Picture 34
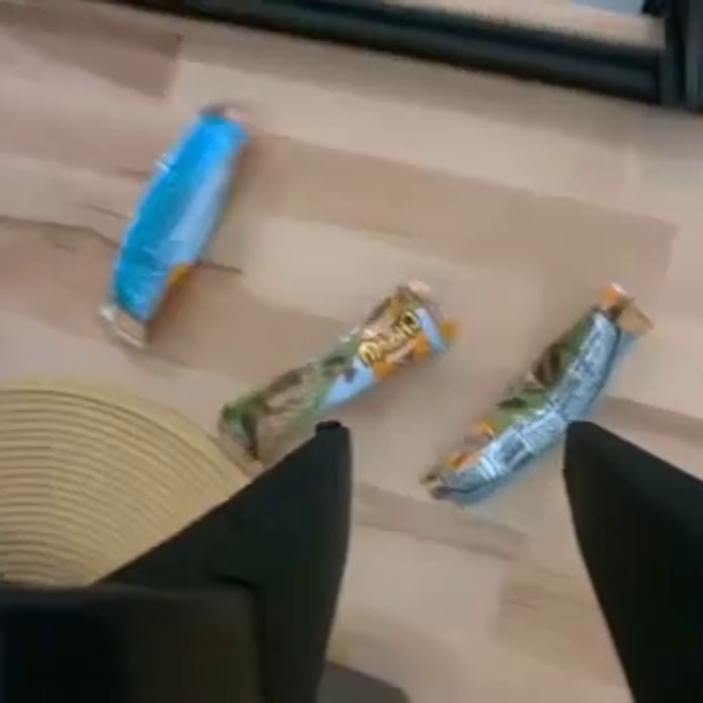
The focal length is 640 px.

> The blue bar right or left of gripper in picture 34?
left
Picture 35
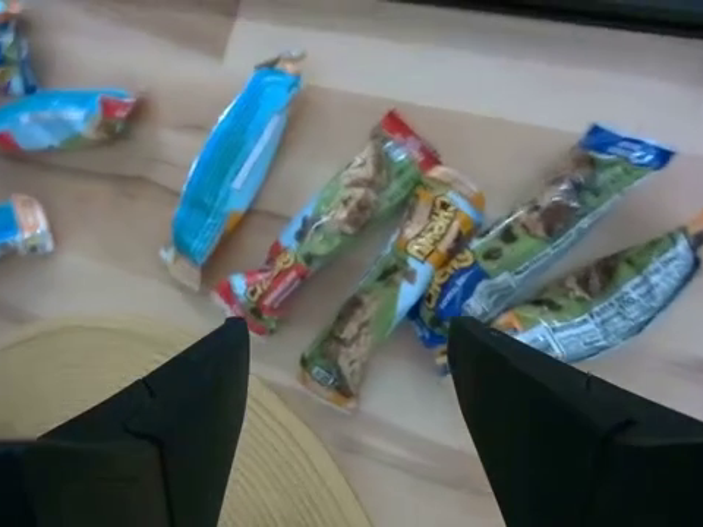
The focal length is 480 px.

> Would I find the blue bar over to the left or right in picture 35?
left
